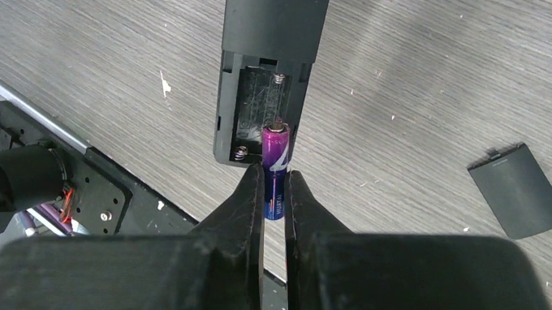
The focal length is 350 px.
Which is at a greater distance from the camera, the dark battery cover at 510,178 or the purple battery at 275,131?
the dark battery cover
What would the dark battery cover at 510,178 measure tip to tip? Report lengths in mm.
59 millimetres
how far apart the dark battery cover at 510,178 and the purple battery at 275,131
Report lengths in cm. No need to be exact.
18 centimetres
